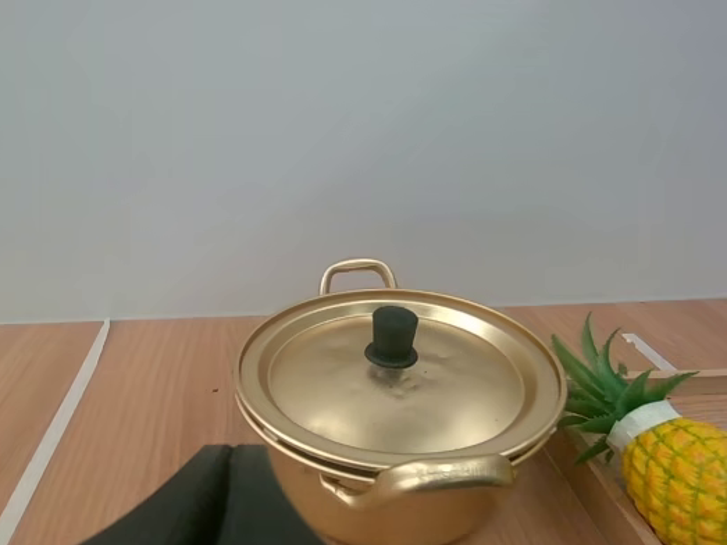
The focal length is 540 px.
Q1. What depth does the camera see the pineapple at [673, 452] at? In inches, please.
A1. Maybe 9.5in.

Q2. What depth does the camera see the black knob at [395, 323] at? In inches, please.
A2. Maybe 10.7in.

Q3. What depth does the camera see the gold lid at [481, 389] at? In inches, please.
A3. Maybe 10.5in.

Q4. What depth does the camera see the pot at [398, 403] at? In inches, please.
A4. Maybe 10.1in.

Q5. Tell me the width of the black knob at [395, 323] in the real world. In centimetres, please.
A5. I'd estimate 2.0cm.

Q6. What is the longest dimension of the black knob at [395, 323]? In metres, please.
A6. Probably 0.031m.

